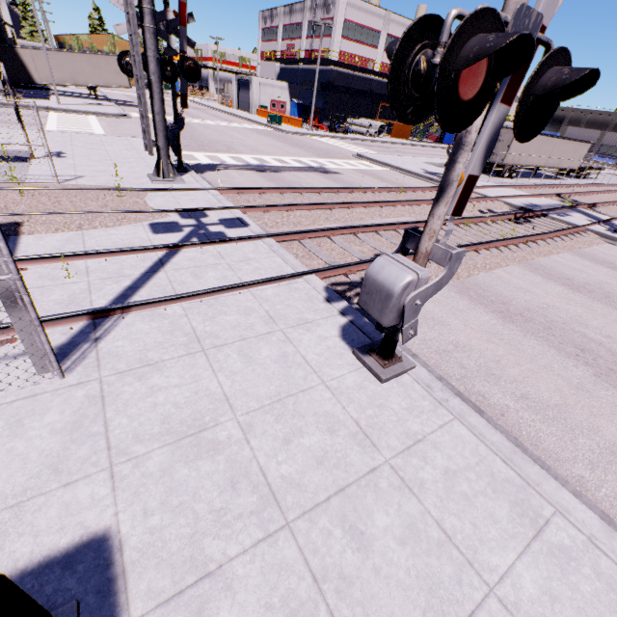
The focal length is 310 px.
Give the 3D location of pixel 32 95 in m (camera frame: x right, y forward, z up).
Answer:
(-29.99, 33.50, 23.08)

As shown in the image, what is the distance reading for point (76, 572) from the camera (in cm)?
231

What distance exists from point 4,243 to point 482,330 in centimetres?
733

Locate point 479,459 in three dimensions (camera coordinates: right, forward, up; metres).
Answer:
(1.98, 3.57, -1.75)

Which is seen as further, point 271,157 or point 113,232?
point 271,157

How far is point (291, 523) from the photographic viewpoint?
277cm

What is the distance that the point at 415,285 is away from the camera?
11.4 ft

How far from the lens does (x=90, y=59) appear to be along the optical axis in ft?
100

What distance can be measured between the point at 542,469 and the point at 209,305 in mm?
5114

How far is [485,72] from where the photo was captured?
2391mm

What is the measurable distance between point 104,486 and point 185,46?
44.8 ft

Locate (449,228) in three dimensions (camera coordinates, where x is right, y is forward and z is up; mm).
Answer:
(1657, 3619, 944)

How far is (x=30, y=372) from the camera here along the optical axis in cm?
371

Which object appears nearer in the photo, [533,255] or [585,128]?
[533,255]

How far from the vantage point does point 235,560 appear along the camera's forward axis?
2502mm

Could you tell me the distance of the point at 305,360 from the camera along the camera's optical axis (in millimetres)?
4531

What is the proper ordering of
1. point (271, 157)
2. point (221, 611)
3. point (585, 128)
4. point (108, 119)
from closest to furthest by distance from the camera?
1. point (221, 611)
2. point (271, 157)
3. point (108, 119)
4. point (585, 128)

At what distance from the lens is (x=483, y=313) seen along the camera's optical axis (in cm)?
693

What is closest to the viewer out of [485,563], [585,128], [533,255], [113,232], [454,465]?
[485,563]

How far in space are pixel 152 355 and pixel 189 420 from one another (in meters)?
1.24

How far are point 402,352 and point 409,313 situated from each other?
5.02ft

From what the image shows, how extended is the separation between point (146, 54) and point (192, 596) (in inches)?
495

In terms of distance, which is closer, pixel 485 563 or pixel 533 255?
pixel 485 563
